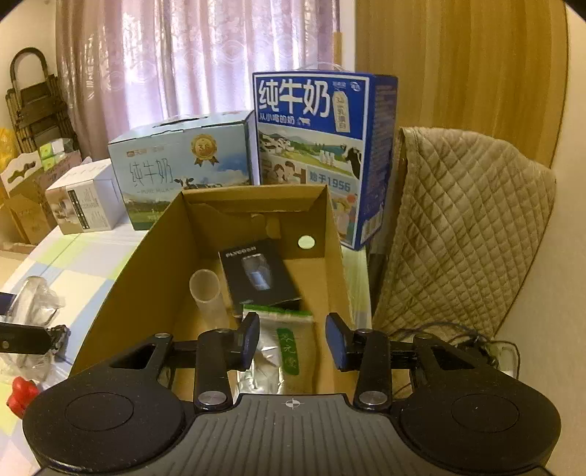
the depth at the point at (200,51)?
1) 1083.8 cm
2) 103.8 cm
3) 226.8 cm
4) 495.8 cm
2)
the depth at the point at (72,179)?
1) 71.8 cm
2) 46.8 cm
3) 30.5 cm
2)
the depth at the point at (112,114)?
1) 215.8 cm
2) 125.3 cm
2)
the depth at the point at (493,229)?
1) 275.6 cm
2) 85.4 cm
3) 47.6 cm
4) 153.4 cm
3)
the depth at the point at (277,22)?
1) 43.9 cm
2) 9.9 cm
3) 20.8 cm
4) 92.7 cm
4)
